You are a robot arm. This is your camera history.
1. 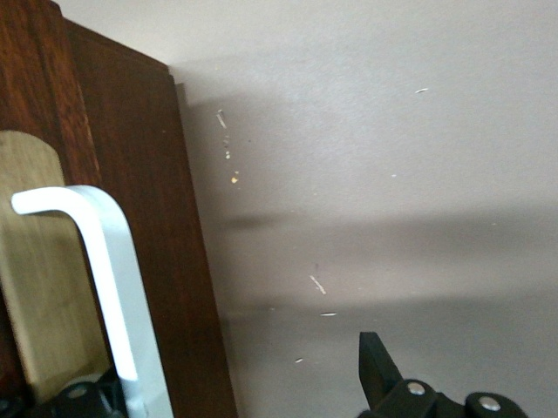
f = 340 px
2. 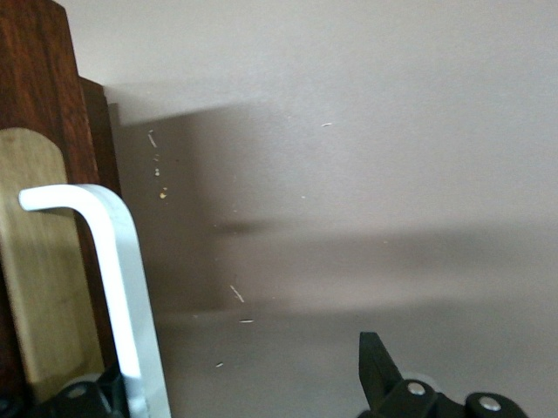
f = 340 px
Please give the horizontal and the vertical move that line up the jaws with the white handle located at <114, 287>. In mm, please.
Left 46 mm, up 41 mm.
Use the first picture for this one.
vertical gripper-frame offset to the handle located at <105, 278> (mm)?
Up 46 mm.
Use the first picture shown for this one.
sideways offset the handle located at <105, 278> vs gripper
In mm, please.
Left 46 mm.
